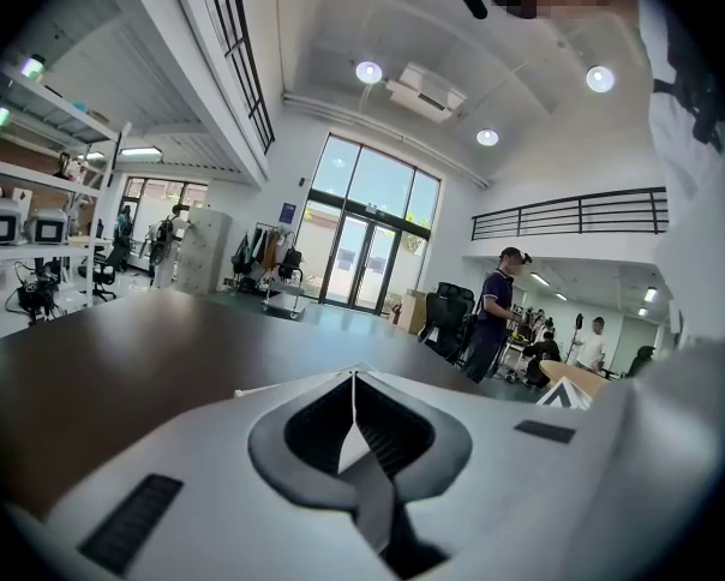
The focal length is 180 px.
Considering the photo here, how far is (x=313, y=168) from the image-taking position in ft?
12.879

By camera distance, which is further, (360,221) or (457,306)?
(360,221)

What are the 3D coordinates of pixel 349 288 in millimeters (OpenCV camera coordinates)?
(-348, -49, 4972)

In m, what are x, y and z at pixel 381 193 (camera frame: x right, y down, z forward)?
(0.544, -2.725, 4.707)

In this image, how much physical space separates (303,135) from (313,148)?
503mm

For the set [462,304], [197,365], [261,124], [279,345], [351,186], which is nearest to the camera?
[197,365]

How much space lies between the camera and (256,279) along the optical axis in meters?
3.777

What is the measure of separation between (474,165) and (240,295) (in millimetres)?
7718

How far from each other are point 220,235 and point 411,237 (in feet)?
16.463

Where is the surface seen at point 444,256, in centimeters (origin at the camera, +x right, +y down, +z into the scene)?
(253.4, -103.7, 526.3)

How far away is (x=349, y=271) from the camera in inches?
192.57

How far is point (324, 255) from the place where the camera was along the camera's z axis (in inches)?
181.32

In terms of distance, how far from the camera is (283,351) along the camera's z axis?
0.469 m

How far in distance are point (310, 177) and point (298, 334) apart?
4.609 meters

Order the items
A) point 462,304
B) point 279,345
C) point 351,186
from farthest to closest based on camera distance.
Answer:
1. point 351,186
2. point 462,304
3. point 279,345

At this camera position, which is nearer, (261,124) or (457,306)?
(457,306)

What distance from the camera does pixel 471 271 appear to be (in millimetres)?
5628

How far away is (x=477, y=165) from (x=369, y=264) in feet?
16.402

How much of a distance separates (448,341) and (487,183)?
581.1 centimetres

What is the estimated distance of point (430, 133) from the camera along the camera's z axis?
4.113m

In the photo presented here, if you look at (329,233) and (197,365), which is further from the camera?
(329,233)

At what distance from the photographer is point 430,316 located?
7.196 ft

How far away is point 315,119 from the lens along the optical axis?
142.83 inches
